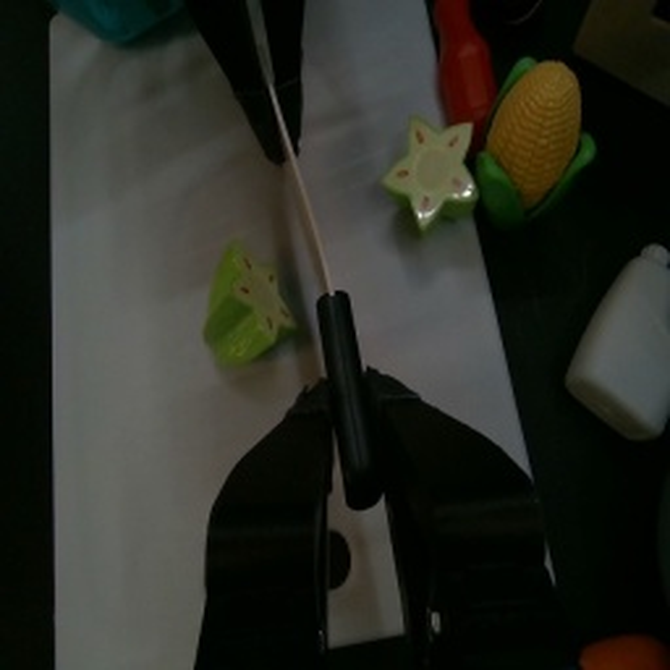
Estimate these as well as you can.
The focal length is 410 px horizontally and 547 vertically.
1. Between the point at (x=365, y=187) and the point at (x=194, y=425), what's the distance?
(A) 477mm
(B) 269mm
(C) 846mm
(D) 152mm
(D)
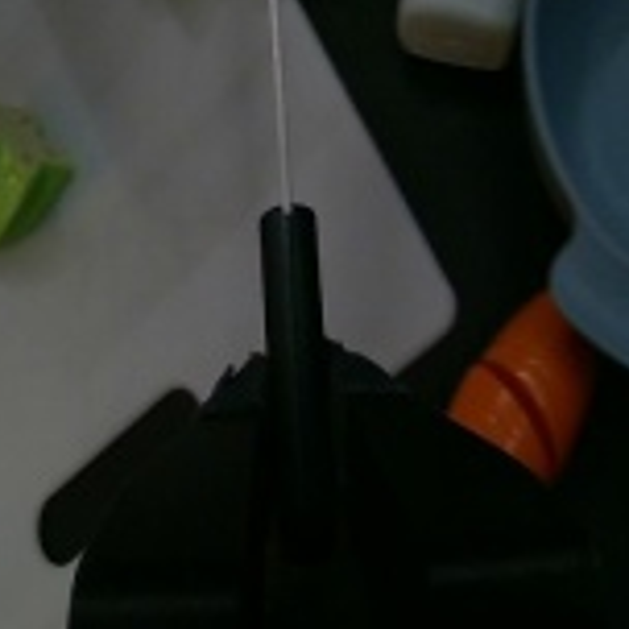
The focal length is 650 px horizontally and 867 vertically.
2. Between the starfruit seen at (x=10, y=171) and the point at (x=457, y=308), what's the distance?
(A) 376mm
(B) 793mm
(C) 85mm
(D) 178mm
(D)
